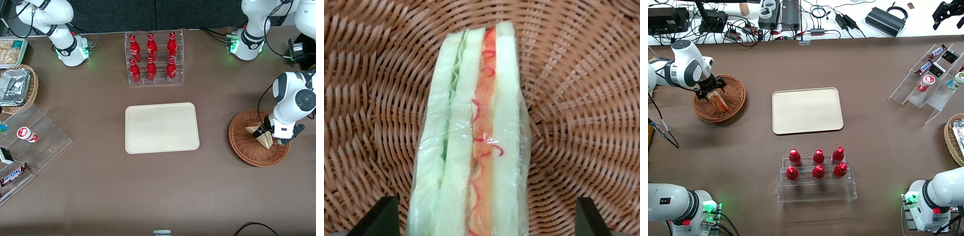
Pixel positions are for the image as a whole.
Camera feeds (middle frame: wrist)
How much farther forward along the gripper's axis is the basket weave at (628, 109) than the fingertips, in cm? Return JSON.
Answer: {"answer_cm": 5.6}
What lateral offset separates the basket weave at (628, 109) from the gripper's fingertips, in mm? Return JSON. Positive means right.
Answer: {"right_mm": 94}
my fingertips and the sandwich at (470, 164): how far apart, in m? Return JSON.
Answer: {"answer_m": 0.034}
